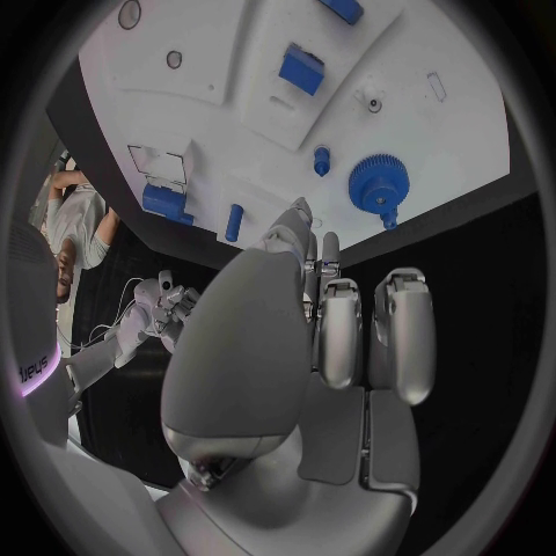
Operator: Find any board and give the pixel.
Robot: (232,110)
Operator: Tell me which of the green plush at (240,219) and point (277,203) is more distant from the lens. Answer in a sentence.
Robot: I can't see the green plush here.
